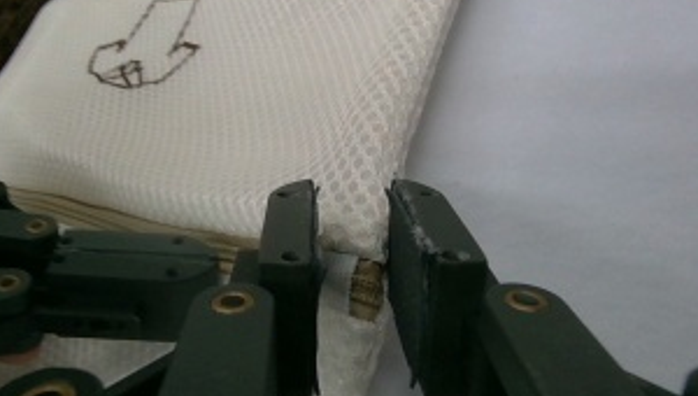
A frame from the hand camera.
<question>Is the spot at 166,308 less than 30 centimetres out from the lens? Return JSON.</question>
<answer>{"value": true}</answer>
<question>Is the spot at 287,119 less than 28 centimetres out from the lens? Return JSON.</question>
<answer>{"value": true}</answer>
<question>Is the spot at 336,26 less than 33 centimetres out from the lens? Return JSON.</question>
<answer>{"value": true}</answer>
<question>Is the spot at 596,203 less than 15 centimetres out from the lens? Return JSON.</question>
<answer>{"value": true}</answer>
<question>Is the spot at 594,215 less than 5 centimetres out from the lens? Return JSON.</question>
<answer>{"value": false}</answer>
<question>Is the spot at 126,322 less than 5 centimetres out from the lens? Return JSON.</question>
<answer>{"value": false}</answer>
